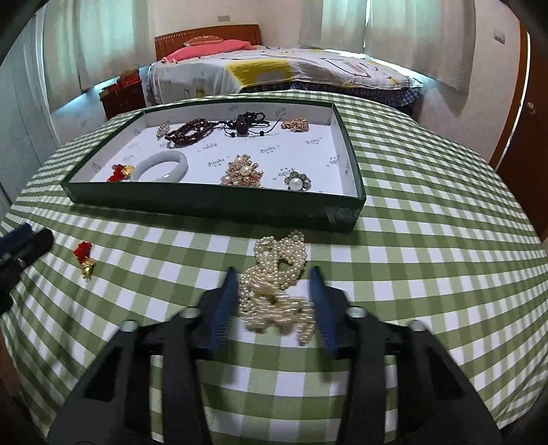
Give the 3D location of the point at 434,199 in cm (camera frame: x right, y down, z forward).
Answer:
(17.5, -2.3, 18.1)

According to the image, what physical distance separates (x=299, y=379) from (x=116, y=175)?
26.6 cm

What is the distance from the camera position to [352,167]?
161 mm

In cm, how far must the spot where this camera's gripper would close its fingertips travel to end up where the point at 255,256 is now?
2.1

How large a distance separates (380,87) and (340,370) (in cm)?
120.3

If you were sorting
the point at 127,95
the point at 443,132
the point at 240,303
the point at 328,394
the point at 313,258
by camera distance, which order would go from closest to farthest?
1. the point at 328,394
2. the point at 240,303
3. the point at 313,258
4. the point at 443,132
5. the point at 127,95

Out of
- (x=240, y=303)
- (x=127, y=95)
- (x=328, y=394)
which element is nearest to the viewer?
(x=328, y=394)

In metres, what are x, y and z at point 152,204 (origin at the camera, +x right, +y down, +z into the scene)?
(-0.103, -0.014, 0.157)

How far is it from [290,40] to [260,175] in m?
2.527

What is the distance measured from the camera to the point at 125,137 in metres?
0.266

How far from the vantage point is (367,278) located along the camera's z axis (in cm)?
12.7

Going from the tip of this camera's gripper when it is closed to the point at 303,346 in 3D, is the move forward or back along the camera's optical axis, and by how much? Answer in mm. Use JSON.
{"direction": "back", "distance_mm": 29}

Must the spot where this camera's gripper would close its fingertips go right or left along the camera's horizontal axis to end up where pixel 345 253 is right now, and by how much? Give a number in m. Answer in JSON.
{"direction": "right", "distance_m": 0.049}

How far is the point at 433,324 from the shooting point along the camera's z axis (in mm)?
98

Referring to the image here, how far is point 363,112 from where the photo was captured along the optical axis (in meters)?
0.331

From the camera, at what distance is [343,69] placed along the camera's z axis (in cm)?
73.8

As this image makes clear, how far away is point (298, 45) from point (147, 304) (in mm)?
2502

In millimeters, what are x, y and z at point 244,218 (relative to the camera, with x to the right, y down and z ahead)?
(-22, -2, 155)

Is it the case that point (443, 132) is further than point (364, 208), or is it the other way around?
point (443, 132)

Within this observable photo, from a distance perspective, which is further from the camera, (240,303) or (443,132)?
(443,132)

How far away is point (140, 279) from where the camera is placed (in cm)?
12.4

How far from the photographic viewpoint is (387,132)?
0.288 meters

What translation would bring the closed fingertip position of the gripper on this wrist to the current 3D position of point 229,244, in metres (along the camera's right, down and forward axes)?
(-0.032, -0.020, 0.017)

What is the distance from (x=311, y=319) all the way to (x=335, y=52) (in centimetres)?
207.2

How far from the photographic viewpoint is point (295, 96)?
0.448 metres

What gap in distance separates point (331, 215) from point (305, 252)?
0.030 metres
